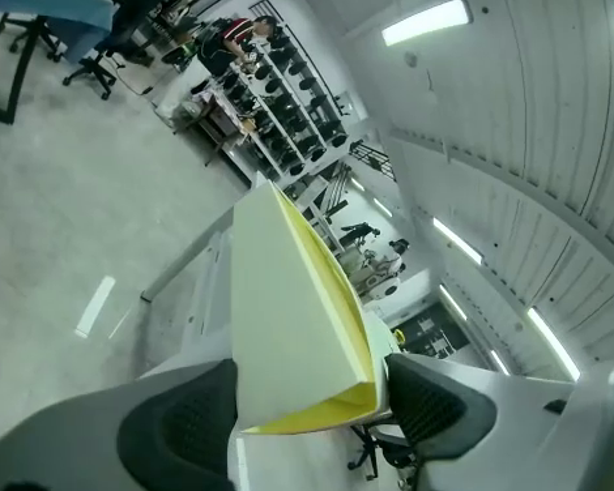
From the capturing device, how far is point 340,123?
287.4 centimetres

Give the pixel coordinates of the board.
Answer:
[289,302]

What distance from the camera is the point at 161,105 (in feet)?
5.843

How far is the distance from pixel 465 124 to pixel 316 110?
2.117 m

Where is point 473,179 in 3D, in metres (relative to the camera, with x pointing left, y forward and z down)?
(-2.337, 2.252, -0.983)

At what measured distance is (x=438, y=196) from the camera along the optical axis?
11.330 ft

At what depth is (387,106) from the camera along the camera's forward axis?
318.6 cm

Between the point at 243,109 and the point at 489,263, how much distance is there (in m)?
4.705

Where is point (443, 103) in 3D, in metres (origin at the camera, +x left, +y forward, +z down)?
(-1.713, 1.944, -1.850)

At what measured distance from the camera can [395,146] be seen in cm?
371.4

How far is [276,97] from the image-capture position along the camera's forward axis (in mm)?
2530

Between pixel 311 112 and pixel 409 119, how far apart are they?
1.646m

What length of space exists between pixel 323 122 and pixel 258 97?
1.092 metres

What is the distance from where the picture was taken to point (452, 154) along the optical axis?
7.331 ft

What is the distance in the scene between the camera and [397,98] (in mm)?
2741
